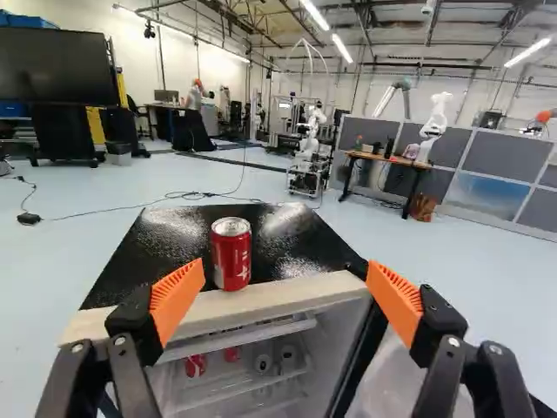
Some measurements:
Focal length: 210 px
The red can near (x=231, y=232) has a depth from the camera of 29 cm.
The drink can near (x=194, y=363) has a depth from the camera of 55 cm.
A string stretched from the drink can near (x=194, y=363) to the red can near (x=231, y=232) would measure 48 cm.
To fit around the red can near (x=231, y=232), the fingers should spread 5 cm.
